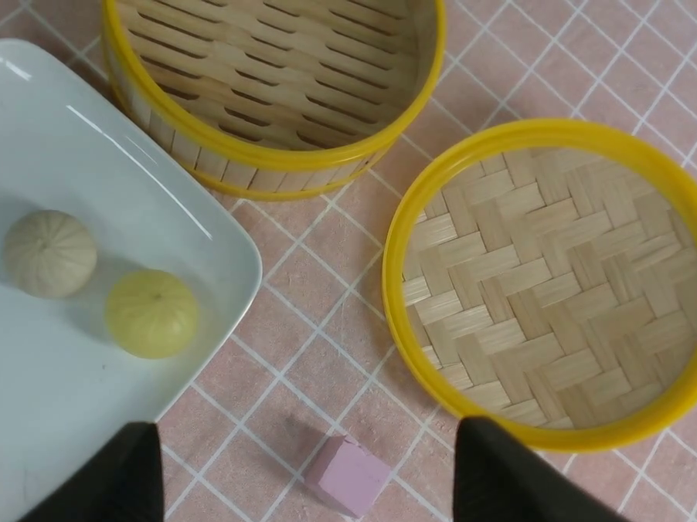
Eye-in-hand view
In this gripper camera view, is the pink cube at x=346, y=476 too wide to fit between fingers that open to 2 cm? Yes or no?

yes

To get to the basket at x=274, y=87, does the pink cube at x=346, y=476 need to travel up or down in the frame?

up

